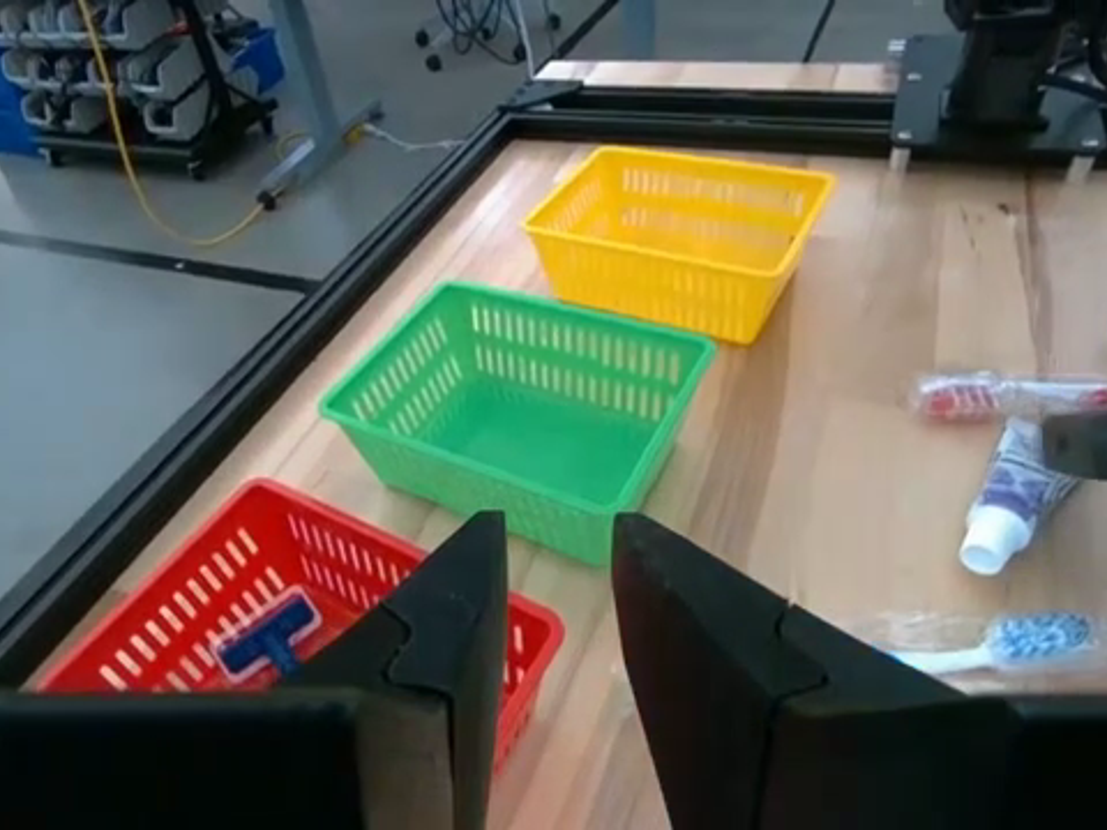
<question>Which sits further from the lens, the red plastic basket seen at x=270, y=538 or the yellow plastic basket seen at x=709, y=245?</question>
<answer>The yellow plastic basket</answer>
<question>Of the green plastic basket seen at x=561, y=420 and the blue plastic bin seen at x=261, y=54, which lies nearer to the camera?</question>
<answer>The green plastic basket</answer>
